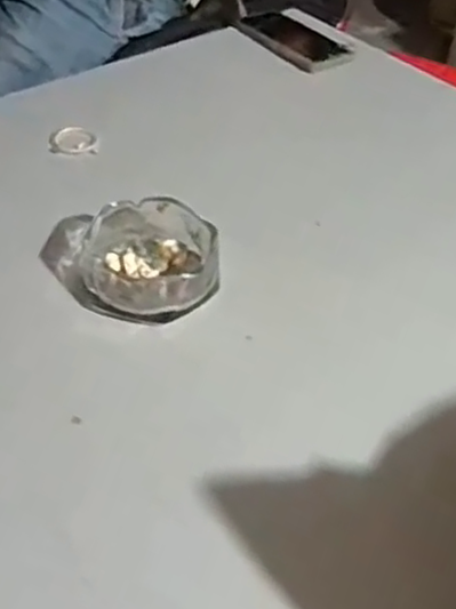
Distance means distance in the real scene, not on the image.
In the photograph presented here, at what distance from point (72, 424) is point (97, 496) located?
0.061 meters

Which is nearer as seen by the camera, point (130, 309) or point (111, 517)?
point (111, 517)

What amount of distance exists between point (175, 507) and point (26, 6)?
91.2cm

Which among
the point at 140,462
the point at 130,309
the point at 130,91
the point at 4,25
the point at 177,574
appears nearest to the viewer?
the point at 177,574

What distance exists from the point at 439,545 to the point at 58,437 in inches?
10.26

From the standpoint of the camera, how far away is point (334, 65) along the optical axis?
3.253 feet

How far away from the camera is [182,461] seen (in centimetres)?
53.6

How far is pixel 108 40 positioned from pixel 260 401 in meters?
0.778

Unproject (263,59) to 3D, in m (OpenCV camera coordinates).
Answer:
(0.045, -0.315, 0.985)

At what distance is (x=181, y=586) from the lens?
1.560 feet

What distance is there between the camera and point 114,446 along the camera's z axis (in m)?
0.541

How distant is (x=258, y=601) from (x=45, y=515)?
14.5cm

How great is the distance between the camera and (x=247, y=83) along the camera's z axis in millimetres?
980

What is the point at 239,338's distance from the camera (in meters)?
0.634

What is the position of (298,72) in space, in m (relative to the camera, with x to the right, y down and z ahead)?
(0.090, -0.298, 0.988)

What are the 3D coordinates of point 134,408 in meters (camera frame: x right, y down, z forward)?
(-0.069, 0.076, 0.564)

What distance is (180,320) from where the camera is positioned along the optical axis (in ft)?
2.069

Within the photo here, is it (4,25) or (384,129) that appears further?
(4,25)

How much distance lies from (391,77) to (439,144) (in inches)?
4.09

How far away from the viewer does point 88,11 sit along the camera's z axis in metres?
1.147

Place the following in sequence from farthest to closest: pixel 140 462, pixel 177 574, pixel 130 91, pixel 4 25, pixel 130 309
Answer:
1. pixel 4 25
2. pixel 130 91
3. pixel 130 309
4. pixel 140 462
5. pixel 177 574

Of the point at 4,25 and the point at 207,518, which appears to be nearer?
the point at 207,518

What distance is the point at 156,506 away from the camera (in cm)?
51.2
